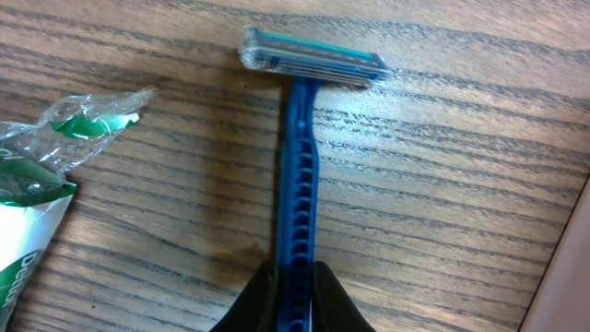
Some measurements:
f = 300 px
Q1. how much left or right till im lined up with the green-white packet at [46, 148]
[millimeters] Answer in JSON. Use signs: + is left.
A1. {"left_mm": 74}

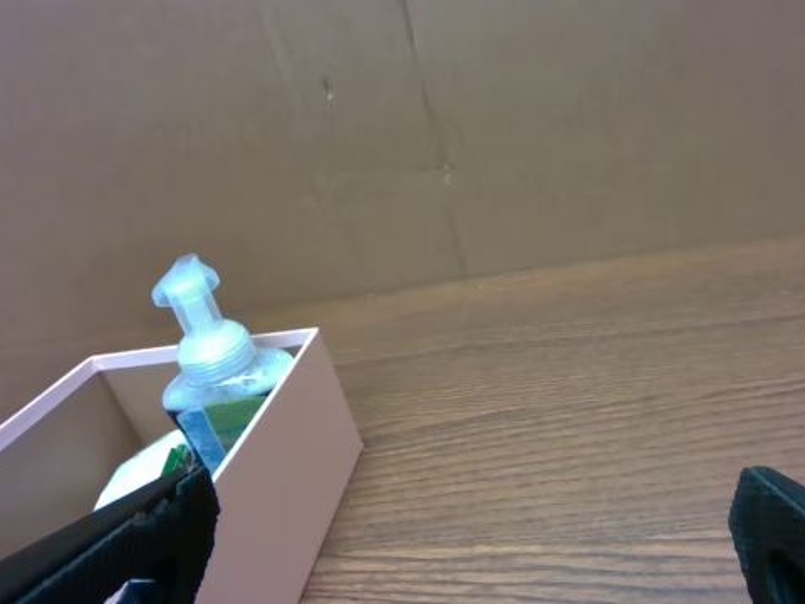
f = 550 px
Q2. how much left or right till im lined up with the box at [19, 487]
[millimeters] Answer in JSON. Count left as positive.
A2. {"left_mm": 283}

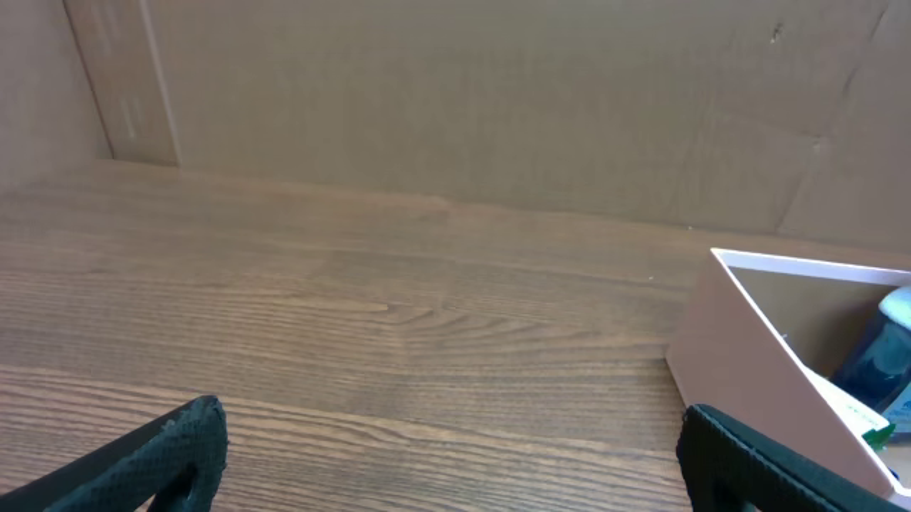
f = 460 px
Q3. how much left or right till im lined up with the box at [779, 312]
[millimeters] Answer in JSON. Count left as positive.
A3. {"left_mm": -241}

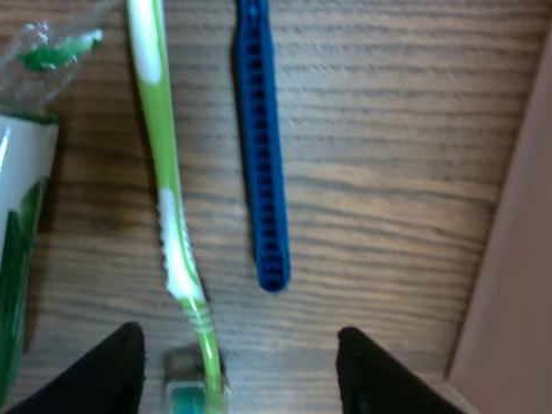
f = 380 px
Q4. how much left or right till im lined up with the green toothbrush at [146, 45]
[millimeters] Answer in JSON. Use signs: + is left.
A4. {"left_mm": 27}

